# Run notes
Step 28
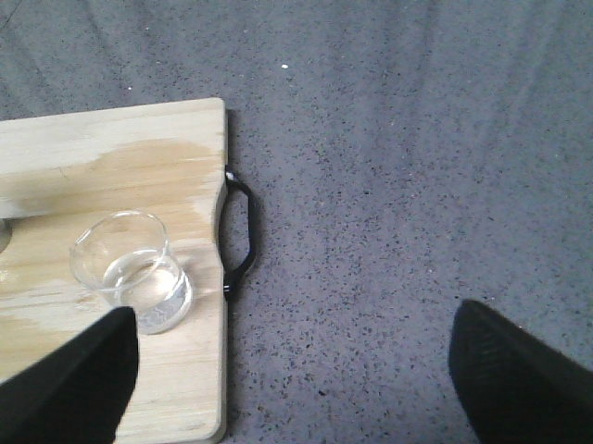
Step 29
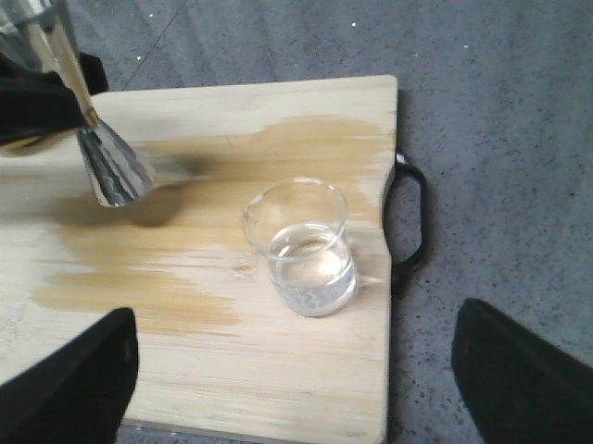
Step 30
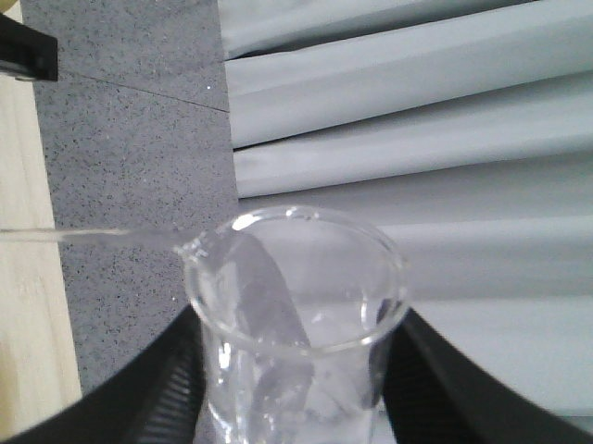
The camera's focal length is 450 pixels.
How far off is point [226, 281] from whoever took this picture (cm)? about 11 cm
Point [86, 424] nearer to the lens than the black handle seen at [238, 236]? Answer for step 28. yes
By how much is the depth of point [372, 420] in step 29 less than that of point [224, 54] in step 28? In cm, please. 27 cm
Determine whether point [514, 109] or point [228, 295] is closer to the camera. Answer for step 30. point [228, 295]
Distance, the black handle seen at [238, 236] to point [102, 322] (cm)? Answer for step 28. about 23 cm
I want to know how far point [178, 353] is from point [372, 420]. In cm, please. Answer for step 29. about 10 cm
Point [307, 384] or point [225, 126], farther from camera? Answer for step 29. point [225, 126]
